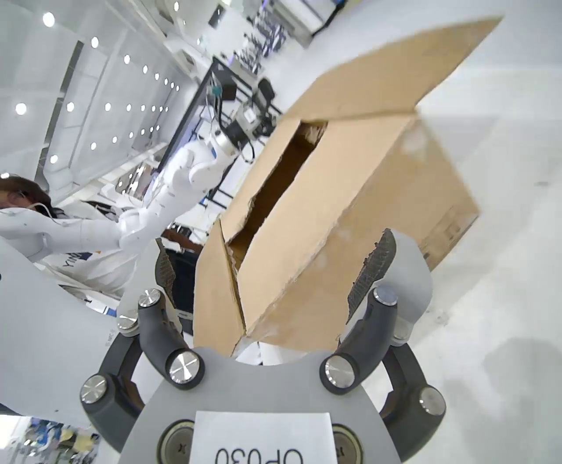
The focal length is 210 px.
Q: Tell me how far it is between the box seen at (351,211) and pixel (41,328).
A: 0.542 m
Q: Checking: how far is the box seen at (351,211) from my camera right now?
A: 0.177 m
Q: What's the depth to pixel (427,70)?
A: 0.151 m
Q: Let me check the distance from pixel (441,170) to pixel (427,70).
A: 0.082 m
